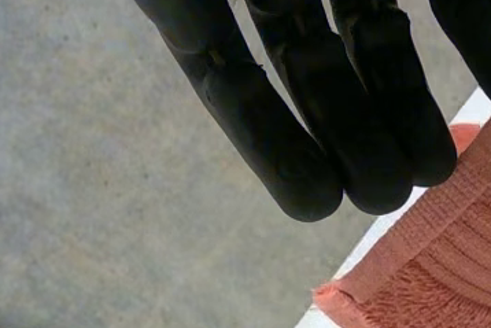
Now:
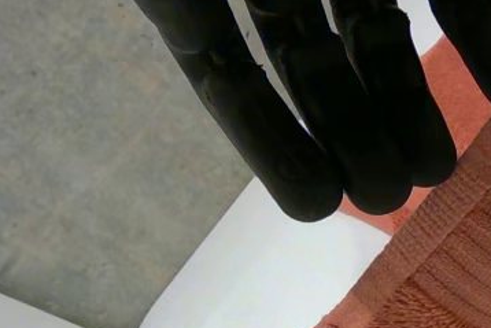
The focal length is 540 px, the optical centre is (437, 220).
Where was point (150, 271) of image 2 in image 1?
out of view
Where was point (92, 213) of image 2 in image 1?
[189, 305]
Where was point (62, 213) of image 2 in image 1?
[163, 306]
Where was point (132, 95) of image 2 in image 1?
[230, 191]
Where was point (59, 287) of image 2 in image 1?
out of view
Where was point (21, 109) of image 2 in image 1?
[133, 209]
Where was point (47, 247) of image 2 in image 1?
out of view
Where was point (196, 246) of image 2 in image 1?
out of view
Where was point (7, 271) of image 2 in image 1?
out of view
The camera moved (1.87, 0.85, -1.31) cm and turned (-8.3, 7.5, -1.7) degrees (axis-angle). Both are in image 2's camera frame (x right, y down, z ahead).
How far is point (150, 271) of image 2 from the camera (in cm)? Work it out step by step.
In image 1: out of view, so can't triangulate
Estimated depth ~ 59.9 cm
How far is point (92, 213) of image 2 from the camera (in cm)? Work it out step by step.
In image 1: (189, 305)
Lens distortion: small
Without the rotation = (189, 305) rotated by (8.3, -7.5, 1.7) degrees = (99, 220)
Disparity in x = 99 - 92 = 7 px, too small to triangulate
Estimated depth ~ 55.3 cm
